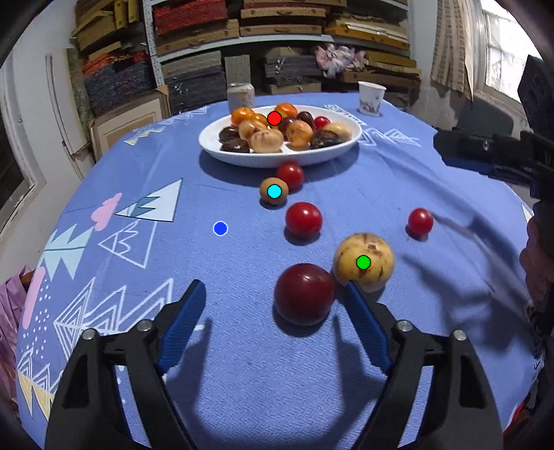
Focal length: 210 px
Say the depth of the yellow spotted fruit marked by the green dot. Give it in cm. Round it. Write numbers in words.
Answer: twelve centimetres
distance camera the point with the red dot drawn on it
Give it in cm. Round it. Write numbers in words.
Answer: thirty-four centimetres
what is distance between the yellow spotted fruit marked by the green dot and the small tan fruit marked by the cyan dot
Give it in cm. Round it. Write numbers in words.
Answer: twelve centimetres
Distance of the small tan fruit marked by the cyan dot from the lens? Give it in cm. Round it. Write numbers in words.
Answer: twenty-one centimetres
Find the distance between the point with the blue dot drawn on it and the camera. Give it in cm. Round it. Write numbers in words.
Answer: twenty centimetres
